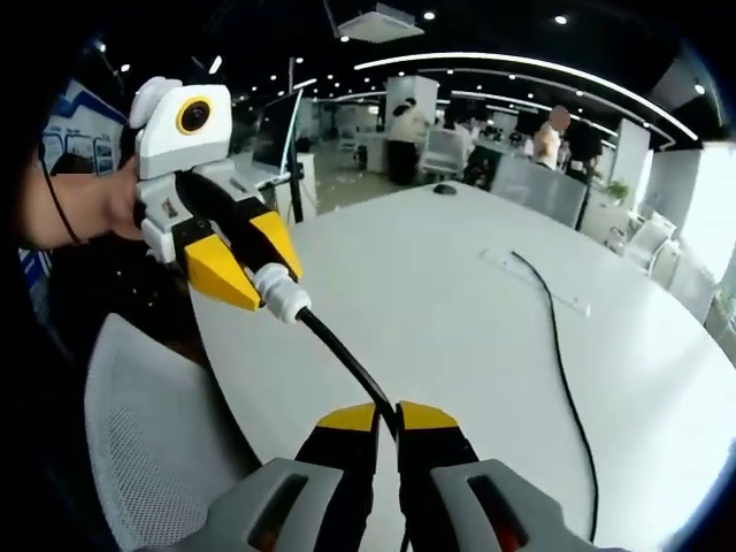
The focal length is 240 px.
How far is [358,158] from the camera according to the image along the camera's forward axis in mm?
3950

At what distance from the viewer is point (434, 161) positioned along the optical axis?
2.425m

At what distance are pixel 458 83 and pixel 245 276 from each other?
20.787 ft

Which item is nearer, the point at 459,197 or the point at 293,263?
the point at 293,263

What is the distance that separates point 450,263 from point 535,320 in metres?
0.220

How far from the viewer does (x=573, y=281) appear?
48.6 centimetres

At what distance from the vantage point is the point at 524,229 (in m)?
0.707

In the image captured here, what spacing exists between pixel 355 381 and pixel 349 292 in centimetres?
17.8

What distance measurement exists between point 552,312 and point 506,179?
0.821 m

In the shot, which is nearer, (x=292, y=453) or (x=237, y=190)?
(x=237, y=190)

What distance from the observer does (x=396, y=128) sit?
318.1 centimetres

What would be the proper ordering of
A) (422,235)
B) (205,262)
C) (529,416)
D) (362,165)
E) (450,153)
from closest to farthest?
(205,262) < (529,416) < (422,235) < (450,153) < (362,165)

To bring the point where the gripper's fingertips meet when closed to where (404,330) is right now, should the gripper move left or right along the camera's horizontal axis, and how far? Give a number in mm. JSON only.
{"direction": "right", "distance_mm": 34}

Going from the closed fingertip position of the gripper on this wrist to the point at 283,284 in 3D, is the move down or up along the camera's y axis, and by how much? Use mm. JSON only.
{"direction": "up", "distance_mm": 62}

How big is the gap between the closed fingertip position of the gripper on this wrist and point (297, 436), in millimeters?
184

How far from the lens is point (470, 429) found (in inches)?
9.49

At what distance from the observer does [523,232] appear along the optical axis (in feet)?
2.244

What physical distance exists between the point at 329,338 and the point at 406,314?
0.980ft

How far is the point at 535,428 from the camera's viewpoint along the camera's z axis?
0.747 ft

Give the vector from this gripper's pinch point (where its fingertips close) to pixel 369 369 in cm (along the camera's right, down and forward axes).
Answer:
(-1.7, 5.0, 18.6)

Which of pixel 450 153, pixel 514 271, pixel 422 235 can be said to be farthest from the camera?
pixel 450 153

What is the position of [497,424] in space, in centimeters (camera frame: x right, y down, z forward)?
(14.7, 17.2, 24.1)

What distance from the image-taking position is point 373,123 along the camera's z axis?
4441 mm

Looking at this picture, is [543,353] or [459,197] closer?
[543,353]

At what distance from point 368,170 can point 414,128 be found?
1.132 metres

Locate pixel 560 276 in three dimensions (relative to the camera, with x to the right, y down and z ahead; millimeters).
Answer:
(464, -24, 498)

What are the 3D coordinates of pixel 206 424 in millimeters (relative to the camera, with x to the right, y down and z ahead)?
(-230, 185, 223)
